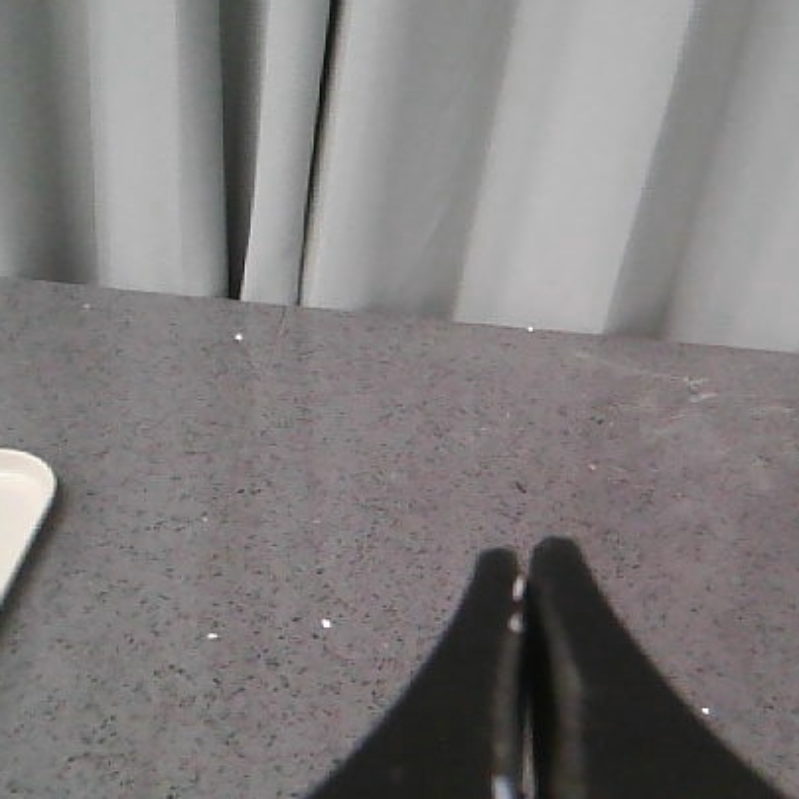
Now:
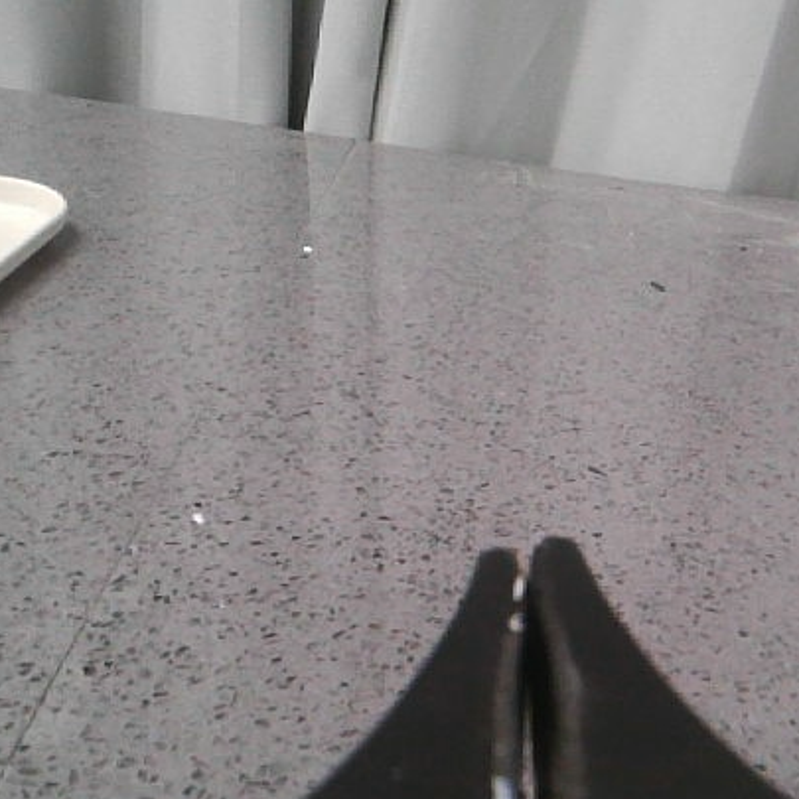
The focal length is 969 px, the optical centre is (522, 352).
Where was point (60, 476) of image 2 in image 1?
[77, 777]
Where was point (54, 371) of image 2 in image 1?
[62, 664]
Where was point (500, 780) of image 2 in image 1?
on the gripper
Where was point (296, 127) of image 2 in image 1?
[236, 293]
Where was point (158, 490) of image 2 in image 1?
[143, 783]
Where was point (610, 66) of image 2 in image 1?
[502, 230]
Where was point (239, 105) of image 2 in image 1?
[186, 273]
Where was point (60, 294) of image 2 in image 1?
[57, 569]
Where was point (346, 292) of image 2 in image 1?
[274, 531]
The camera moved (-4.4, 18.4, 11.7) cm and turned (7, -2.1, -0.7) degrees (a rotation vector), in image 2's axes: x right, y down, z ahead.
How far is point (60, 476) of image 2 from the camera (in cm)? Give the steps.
Same point in image 1: (77, 777)
Lens distortion: small
Without the rotation = (77, 777) rotated by (-7, 2.1, 0.7) degrees = (87, 913)
Shift in y = 913 − 476 = 437 px
Pixels from centre = 913 − 352 = 561 px
Depth = (focal length × move down − pixels from centre × move ahead) / shift = (969 × 18.4 − 561 × 11.7) / 437 = (17829.6 − 6563.7) / 437 = 11265.9 / 437 = 25.8 cm
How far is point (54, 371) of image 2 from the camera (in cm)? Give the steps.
Same point in image 1: (62, 664)
Lens distortion: small
Without the rotation = (62, 664) rotated by (-7, 2.1, 0.7) degrees = (79, 788)
Shift in y = 788 − 371 = 417 px
Pixels from centre = 788 − 352 = 436 px
Depth = (focal length × move down − pixels from centre × move ahead) / shift = (969 × 18.4 − 436 × 11.7) / 417 = (17829.6 − 5101.2) / 417 = 12728.4 / 417 = 30.5 cm
